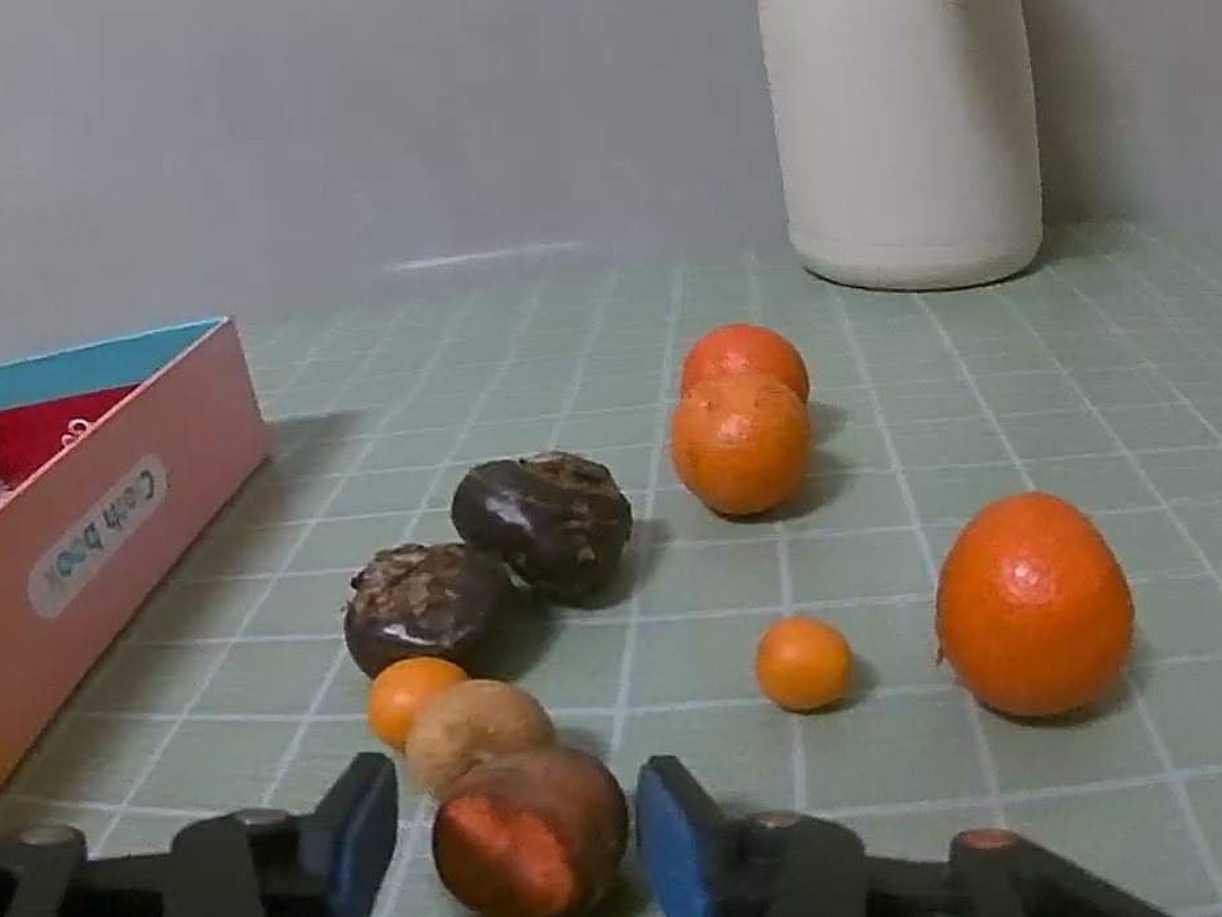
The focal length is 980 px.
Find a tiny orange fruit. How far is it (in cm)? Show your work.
Position in the image: (804, 658)
Opposite edges: (804, 617), (804, 711)
Apparent size = 711 - 617 = 94 px
Physical size ≈ 2.0 cm
Depth = focal length · physical size / apparent size = 980 · 2.0 / 94 = 20.9 cm
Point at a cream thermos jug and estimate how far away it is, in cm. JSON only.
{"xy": [892, 25], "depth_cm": 35.3}
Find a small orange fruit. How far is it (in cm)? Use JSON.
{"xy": [1037, 616], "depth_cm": 16.1}
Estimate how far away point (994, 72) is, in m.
0.36
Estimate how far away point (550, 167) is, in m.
0.56
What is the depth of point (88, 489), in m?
0.27
